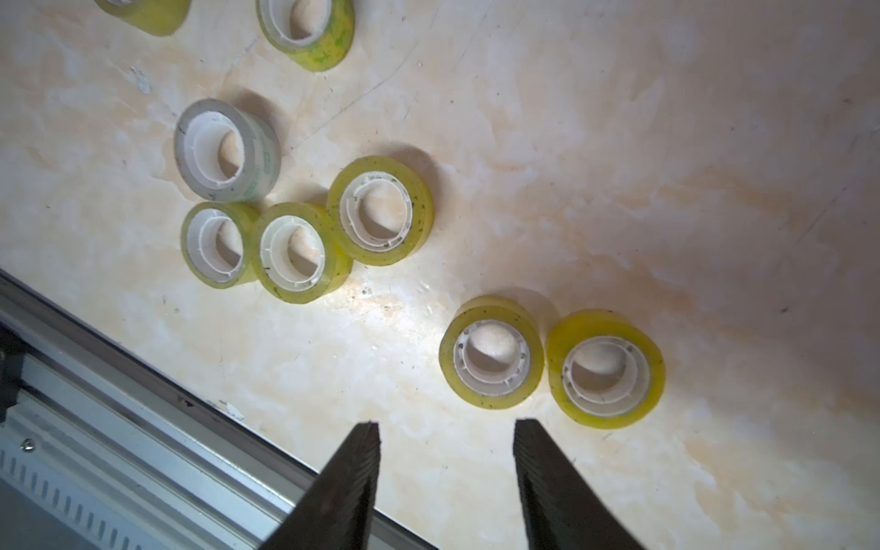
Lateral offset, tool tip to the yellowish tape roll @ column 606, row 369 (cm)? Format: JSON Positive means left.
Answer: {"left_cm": -8.2}
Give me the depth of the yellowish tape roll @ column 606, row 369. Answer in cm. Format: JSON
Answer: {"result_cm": 15.4}
